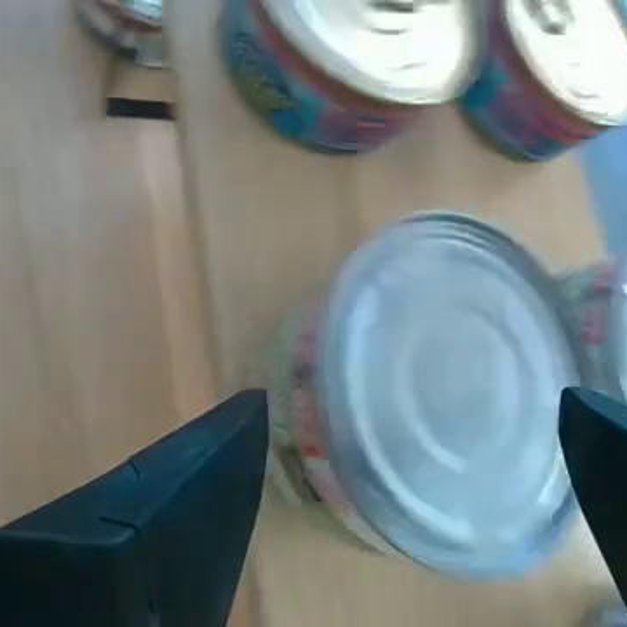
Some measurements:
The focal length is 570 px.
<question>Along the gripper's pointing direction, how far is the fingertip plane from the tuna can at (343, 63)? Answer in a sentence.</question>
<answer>The fingertips would draw level with the tuna can at (343, 63) after a forward move of 89 millimeters.</answer>
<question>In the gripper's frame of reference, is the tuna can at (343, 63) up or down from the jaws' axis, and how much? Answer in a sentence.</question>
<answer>The gripper's vertical error to the tuna can at (343, 63), expressed in its own frame, is 67 millimeters up.</answer>
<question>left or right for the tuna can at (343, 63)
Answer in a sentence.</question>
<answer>To reach the tuna can at (343, 63), the hand has to go left.</answer>
